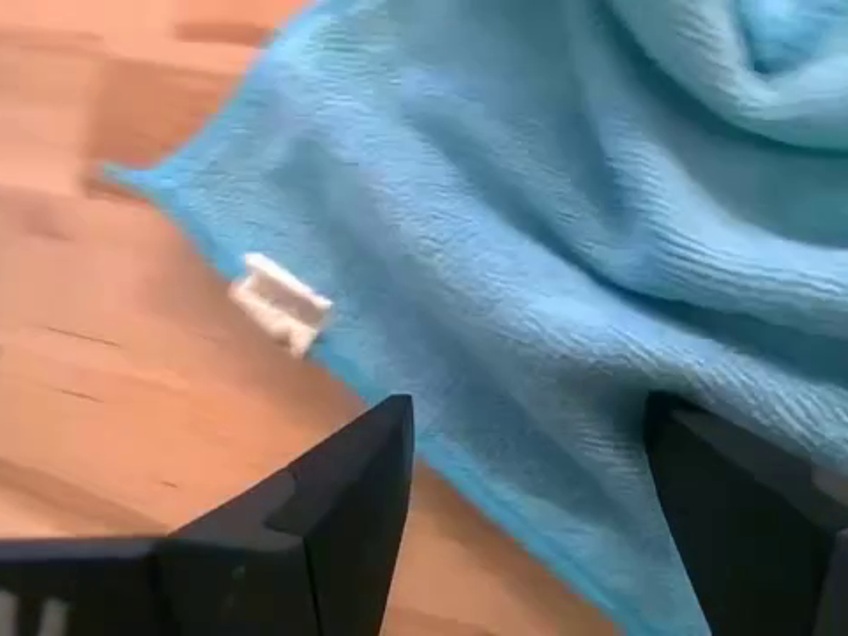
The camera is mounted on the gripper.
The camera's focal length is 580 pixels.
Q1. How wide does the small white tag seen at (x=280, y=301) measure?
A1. 0.5 in

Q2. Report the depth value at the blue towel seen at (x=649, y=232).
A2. 3.9 in

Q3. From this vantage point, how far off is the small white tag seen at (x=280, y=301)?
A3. 5.1 in

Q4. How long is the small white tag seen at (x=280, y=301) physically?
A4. 0.9 in

